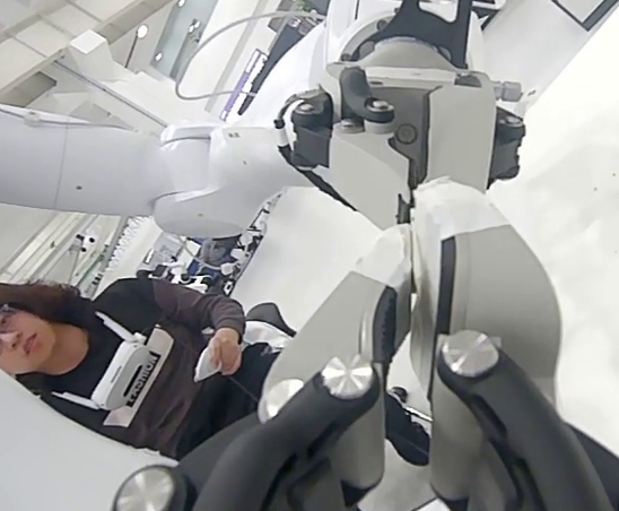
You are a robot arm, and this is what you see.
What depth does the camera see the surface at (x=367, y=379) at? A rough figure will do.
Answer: 98 millimetres.
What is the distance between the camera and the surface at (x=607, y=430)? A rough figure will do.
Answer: 269 millimetres.
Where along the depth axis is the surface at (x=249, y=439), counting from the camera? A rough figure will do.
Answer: 90 millimetres.
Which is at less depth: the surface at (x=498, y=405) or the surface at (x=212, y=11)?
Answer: The surface at (x=498, y=405).
